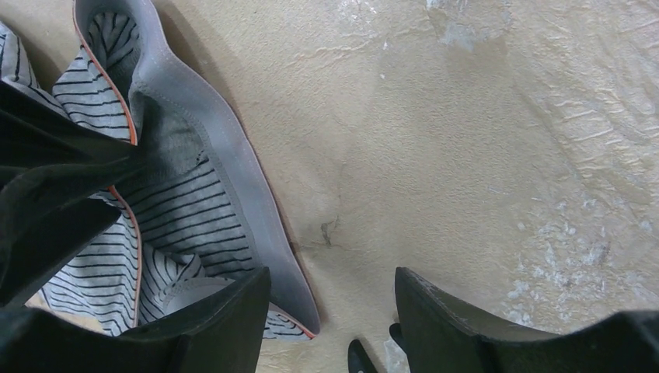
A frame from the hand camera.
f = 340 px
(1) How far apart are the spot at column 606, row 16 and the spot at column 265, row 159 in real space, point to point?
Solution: 14 centimetres
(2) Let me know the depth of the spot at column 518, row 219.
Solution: 14 centimetres
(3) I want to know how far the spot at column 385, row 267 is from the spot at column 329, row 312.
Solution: 4 centimetres
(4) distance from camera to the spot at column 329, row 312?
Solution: 18 centimetres
